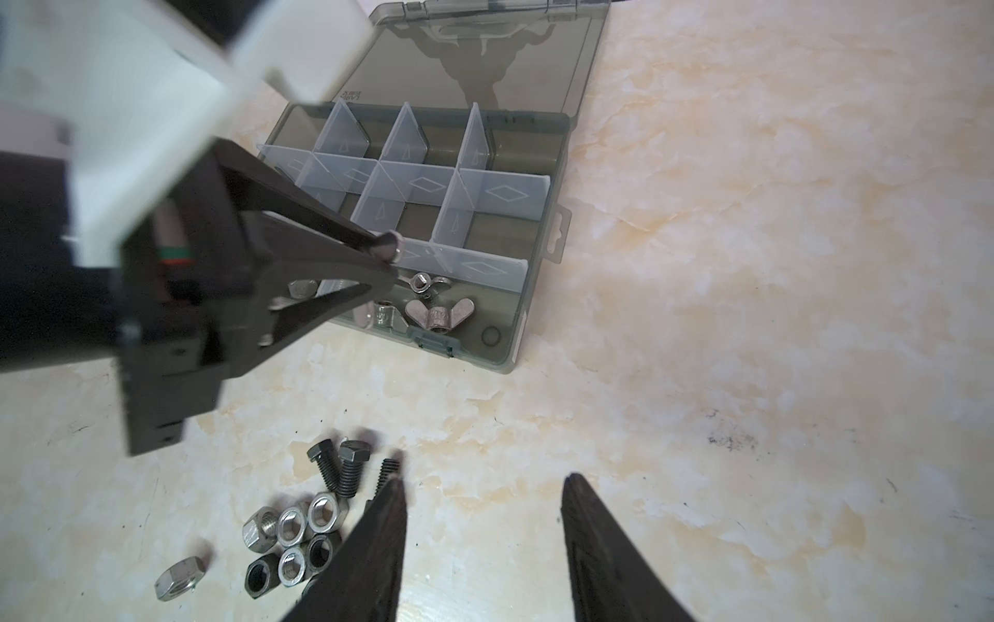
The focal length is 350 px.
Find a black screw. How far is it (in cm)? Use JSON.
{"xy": [322, 452], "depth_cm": 26.0}
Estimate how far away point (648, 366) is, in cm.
24.3
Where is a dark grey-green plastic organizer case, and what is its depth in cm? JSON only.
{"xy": [433, 152], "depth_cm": 35.6}
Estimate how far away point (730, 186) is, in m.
0.277
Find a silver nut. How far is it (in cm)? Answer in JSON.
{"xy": [260, 525], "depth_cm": 24.6}
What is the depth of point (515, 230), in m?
0.303
